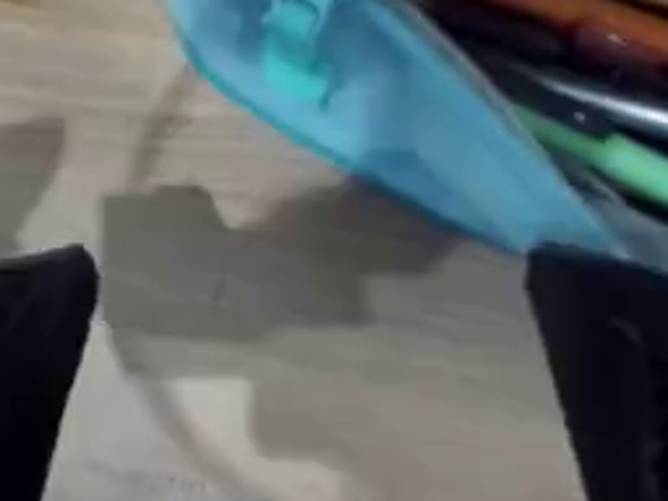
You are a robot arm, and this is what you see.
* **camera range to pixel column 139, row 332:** 30.2 cm
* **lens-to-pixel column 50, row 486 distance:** 31.3 cm
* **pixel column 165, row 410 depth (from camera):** 30.6 cm
